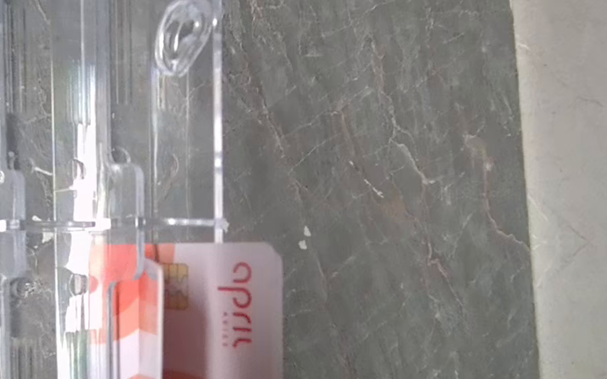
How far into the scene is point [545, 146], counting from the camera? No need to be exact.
43 cm
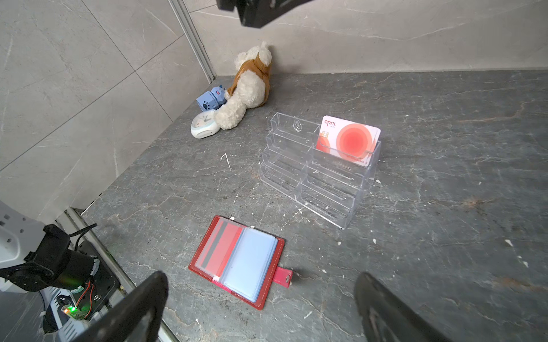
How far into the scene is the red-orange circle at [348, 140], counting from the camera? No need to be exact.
30 cm
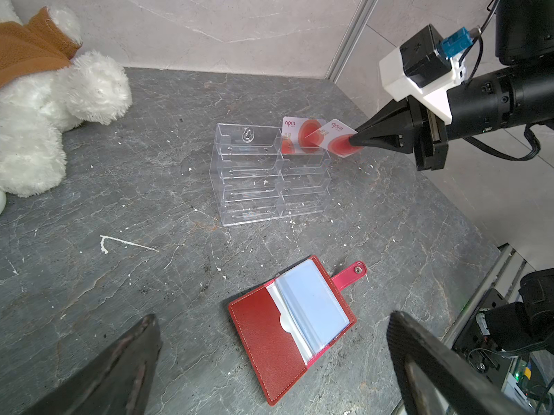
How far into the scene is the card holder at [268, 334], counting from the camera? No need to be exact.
28 cm
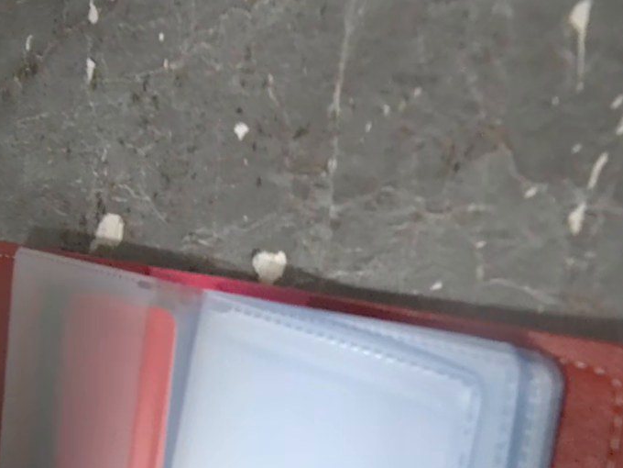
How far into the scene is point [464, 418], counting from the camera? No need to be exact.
8 cm
